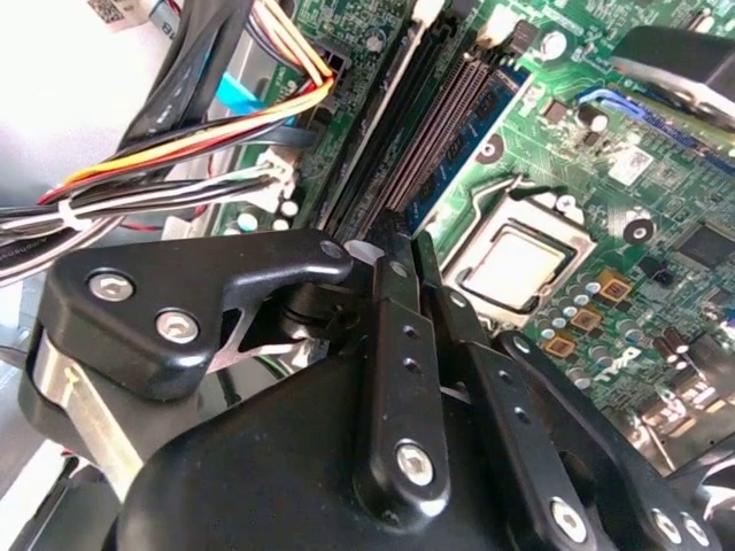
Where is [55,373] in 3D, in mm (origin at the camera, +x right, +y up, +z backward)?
(-51, -17, -74)

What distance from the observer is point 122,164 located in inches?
4.68

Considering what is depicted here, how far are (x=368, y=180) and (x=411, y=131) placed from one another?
0.024 m

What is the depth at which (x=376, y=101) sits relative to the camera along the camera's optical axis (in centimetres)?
14.3

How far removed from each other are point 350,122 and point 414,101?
0.024m

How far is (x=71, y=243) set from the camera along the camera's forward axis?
0.441ft

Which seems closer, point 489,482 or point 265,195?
point 489,482

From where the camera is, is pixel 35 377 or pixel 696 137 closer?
pixel 35 377

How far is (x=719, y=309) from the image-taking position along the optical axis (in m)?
0.206

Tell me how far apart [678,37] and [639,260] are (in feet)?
0.367

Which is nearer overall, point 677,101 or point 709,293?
point 677,101

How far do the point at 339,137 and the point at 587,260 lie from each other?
0.115m

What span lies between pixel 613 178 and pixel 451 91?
0.074 meters

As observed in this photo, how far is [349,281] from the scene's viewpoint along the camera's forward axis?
0.121 metres

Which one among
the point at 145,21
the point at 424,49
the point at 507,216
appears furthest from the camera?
the point at 507,216

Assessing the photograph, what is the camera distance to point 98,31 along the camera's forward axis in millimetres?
161

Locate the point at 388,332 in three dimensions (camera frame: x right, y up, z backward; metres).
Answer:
(0.005, -0.012, -0.093)

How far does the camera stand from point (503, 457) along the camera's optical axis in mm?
76

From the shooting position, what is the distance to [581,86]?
155 millimetres

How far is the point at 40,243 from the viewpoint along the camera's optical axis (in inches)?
5.16

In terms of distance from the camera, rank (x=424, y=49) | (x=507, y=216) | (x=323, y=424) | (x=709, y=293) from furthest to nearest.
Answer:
1. (x=709, y=293)
2. (x=507, y=216)
3. (x=424, y=49)
4. (x=323, y=424)

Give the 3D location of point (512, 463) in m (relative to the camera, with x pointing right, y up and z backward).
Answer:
(0.024, -0.031, -0.074)

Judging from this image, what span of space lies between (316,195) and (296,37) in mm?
67
